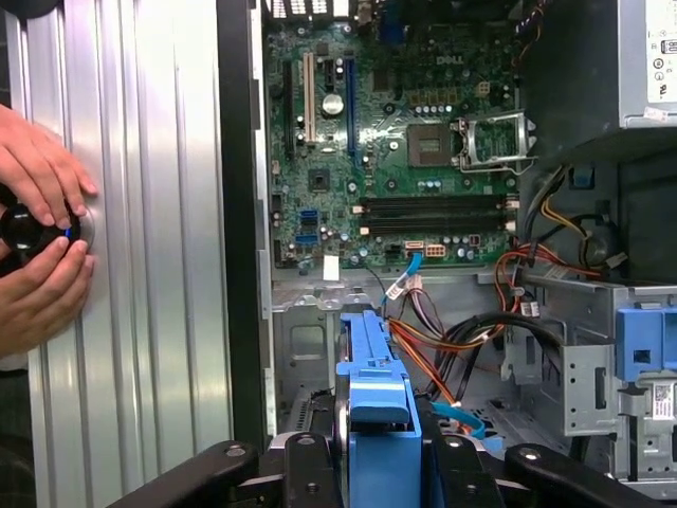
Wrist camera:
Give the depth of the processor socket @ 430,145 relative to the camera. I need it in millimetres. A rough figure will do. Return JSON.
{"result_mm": 415}
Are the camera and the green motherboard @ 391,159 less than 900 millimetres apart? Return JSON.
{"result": true}
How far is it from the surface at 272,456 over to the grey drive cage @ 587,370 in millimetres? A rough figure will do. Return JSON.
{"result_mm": 247}
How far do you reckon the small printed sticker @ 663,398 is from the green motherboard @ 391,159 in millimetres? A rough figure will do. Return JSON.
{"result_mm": 289}
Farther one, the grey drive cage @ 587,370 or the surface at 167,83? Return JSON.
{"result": "surface at 167,83"}
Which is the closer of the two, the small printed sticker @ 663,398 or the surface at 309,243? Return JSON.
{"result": "small printed sticker @ 663,398"}
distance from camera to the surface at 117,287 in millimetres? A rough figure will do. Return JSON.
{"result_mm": 440}
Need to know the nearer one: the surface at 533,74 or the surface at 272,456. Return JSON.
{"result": "surface at 272,456"}
